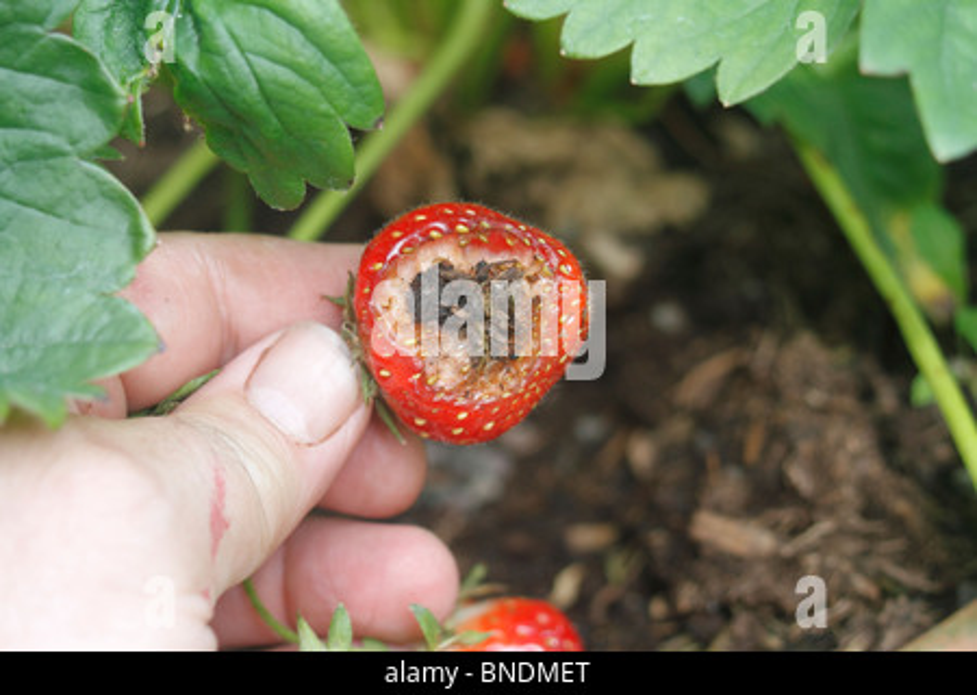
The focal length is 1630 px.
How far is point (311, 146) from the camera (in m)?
0.20
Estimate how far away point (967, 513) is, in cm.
25.2
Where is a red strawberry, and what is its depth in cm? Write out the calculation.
Pixel: (467, 318)
Opposite edges: (465, 441), (467, 205)
Size in the image = sqrt((467 - 465)^2 + (441 - 205)^2) = 236 px
Real size: about 3.0 cm
Distance = focal length * real size / size in the image = 1630 * 3.0 / 236 = 20.7 cm
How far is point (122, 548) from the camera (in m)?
0.18
